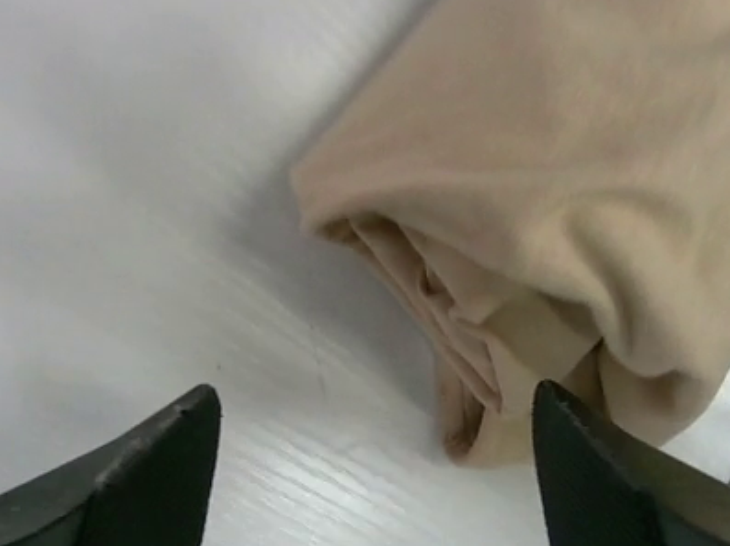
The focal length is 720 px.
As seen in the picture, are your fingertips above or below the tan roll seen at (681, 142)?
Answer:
below
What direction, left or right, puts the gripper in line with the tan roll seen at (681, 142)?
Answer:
right
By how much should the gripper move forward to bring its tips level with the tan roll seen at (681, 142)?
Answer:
5 cm
